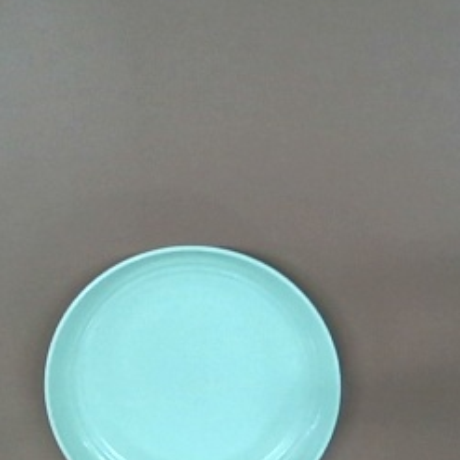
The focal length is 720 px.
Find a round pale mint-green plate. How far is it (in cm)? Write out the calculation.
Pixel: (194, 384)
Opposite edges: (45, 385), (339, 385)
Size in pixels = 339 - 45 = 294 px
Physical size ~ 19.8 cm
Distance from the camera = focal length * physical size / size in pixels = 720 * 19.8 / 294 = 48.5 cm
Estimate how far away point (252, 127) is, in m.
0.463
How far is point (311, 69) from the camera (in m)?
0.454
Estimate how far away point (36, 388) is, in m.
0.508
